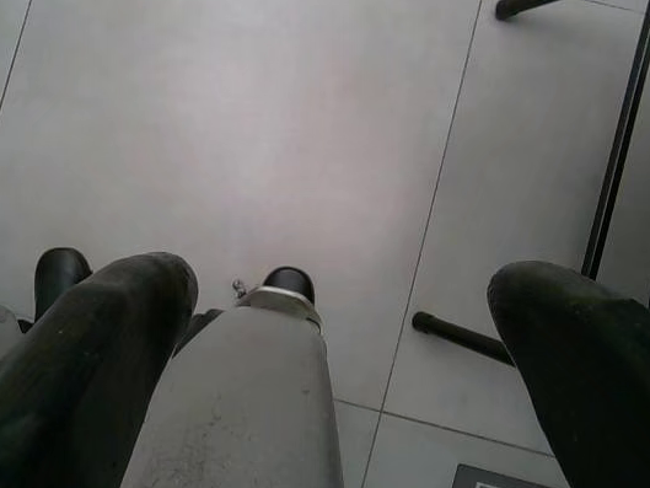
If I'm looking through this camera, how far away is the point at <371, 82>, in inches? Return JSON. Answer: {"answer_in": 24.6}
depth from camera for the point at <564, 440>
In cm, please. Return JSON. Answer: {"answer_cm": 8.5}
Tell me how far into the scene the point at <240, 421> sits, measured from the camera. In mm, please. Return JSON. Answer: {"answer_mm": 142}
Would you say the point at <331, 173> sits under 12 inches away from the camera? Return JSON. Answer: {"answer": false}
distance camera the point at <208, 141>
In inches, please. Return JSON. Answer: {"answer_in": 24.4}
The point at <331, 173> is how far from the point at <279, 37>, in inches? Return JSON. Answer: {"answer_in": 7.3}
